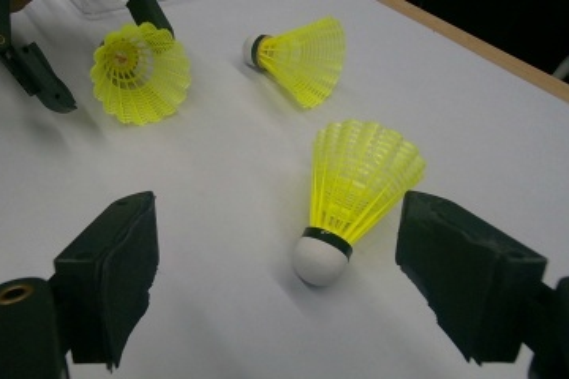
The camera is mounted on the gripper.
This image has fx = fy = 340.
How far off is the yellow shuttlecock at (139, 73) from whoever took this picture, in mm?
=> 233 millimeters.
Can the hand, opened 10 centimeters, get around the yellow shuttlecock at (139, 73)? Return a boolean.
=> True
